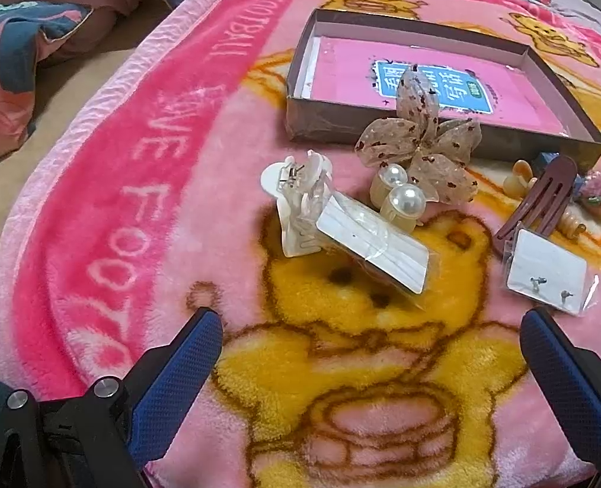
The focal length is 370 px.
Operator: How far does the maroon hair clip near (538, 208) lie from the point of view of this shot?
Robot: Maybe 0.225 meters.
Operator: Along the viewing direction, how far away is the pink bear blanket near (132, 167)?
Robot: Its depth is about 0.272 meters.
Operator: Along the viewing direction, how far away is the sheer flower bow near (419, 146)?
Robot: Looks like 0.233 meters.
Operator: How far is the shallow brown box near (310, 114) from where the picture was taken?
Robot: Maybe 0.267 meters.
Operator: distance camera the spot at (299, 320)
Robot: 0.194 meters or so.
